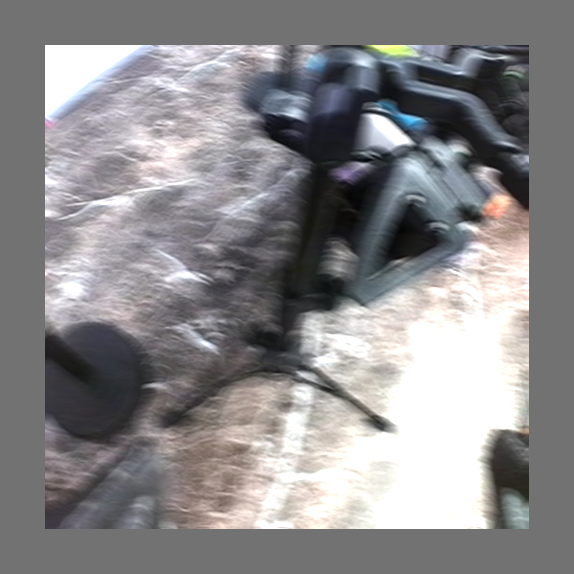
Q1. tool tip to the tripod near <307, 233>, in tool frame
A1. 0.3 in to the left; 0.6 in up; 4.4 in forward

